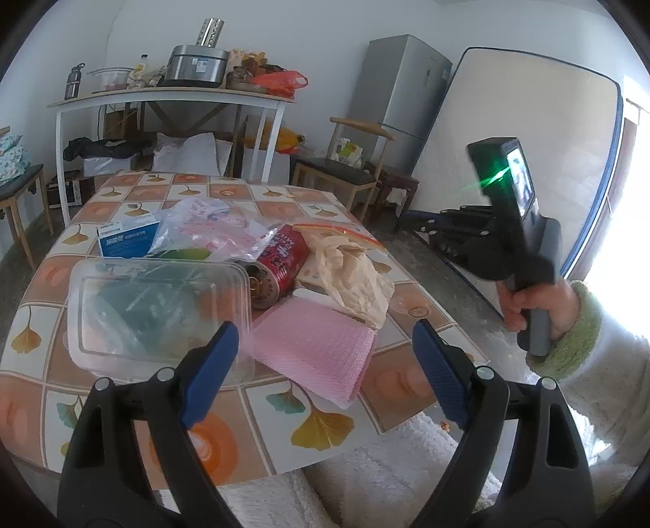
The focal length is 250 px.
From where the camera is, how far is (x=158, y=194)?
426 millimetres

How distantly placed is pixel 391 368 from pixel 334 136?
157.1cm

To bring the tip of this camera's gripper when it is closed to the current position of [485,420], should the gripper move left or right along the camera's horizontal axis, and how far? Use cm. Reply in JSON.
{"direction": "right", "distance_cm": 4.4}

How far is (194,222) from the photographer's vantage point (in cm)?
21.0

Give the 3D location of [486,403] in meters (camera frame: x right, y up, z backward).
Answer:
(0.047, -0.043, -0.054)

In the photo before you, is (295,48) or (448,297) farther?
(295,48)

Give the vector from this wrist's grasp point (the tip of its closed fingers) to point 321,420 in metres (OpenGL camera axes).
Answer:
(-0.004, -0.092, -0.036)

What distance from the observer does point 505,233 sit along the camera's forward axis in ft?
0.48

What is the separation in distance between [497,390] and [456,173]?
76.25 inches

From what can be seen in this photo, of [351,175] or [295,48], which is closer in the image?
[351,175]

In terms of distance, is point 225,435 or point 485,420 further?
point 225,435

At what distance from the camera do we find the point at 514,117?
113.2cm

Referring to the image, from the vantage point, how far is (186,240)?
19.9cm

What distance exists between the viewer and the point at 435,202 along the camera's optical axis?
1.80 meters

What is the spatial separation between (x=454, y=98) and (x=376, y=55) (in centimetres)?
84.0

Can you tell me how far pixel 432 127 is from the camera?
1801 millimetres

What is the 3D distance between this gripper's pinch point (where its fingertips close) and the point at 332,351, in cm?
8.1

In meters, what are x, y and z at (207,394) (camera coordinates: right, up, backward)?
(-0.043, -0.049, -0.072)

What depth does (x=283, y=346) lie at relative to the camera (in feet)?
0.63

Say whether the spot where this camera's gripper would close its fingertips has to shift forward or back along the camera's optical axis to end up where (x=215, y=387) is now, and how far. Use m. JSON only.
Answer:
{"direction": "back", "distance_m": 0.052}

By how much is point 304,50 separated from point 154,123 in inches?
58.66

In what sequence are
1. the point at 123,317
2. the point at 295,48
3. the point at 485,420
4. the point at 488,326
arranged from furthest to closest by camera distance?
the point at 295,48, the point at 488,326, the point at 123,317, the point at 485,420

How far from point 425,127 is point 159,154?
6.863 feet

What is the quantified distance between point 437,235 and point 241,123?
2.29m

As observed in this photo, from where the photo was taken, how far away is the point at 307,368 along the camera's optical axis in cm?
18.1

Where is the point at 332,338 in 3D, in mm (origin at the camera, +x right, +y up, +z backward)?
(5, -71, -211)

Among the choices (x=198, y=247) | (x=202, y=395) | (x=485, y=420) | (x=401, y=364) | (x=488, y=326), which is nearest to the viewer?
(x=485, y=420)
